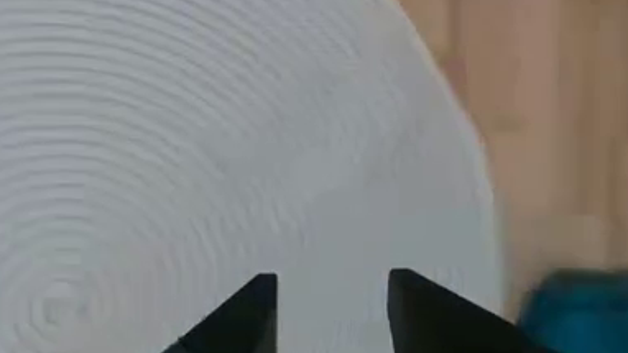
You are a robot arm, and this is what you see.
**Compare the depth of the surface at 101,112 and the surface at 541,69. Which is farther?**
the surface at 541,69

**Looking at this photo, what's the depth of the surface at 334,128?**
about 219 millimetres

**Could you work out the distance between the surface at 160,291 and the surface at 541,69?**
about 195 millimetres

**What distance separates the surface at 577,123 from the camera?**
about 255 millimetres

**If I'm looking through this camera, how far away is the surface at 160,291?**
about 200 millimetres

